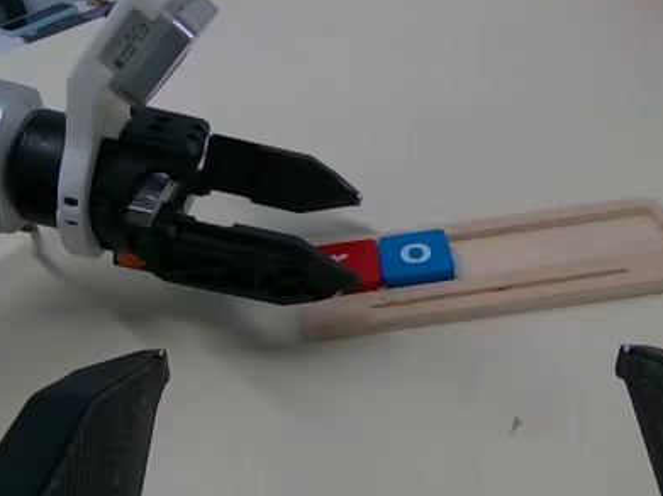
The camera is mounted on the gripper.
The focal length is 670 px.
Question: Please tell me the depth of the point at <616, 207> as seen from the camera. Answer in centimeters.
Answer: About 30.1 centimeters.

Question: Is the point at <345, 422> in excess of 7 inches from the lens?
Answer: Yes.

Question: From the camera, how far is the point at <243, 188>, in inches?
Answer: About 12.3 inches.

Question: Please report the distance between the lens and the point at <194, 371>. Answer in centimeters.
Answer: About 26.6 centimeters.

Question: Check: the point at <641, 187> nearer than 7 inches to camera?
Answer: No.

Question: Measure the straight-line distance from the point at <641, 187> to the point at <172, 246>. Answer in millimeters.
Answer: About 219 millimeters.

